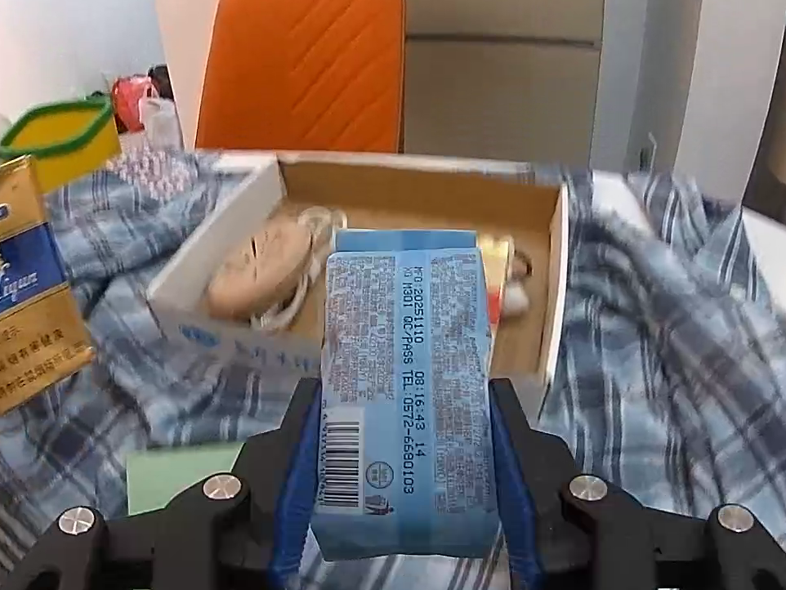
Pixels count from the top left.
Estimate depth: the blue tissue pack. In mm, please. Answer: That's 108 millimeters.
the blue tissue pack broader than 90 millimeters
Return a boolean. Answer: False
